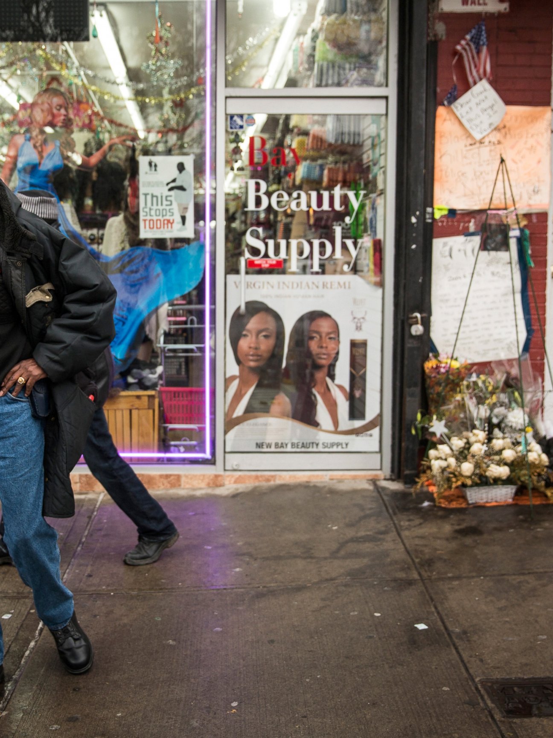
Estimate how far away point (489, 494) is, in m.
5.184
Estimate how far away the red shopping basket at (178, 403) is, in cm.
574.6
